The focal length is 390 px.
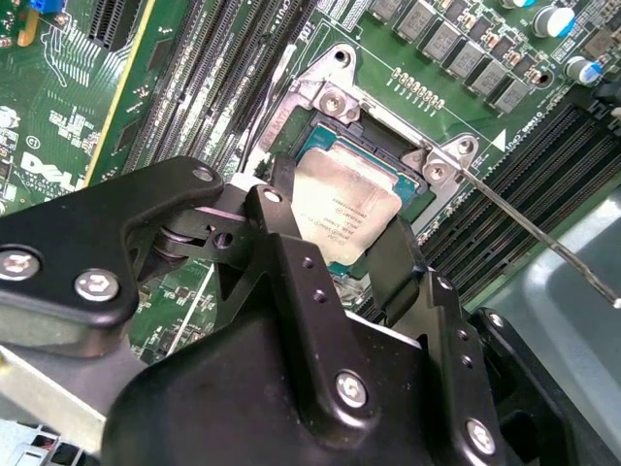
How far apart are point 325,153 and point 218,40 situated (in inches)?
2.01

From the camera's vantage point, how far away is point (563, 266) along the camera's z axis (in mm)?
161

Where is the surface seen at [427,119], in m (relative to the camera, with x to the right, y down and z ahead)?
(0.043, -0.040, 0.138)

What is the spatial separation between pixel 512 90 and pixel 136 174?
0.387 feet

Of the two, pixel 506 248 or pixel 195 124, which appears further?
pixel 506 248

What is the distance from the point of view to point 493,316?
0.386 ft

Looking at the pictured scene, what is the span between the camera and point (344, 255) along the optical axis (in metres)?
0.16

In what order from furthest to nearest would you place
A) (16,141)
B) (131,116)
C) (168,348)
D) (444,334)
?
(168,348)
(16,141)
(131,116)
(444,334)

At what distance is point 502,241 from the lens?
0.16m

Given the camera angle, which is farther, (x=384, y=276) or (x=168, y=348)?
(x=168, y=348)

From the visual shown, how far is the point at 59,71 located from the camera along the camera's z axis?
13.2 cm

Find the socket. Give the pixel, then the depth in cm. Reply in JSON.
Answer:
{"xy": [370, 135], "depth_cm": 14.1}

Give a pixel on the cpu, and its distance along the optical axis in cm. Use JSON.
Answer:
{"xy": [345, 203], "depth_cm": 14.7}

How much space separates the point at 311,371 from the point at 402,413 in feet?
0.07

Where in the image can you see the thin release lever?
(543, 239)

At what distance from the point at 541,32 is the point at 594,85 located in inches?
1.07

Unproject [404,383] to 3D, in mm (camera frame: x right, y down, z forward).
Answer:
(19, 31, 78)

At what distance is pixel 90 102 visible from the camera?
0.14m

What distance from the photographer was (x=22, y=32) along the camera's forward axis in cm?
11.5

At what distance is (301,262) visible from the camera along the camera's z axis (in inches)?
3.34
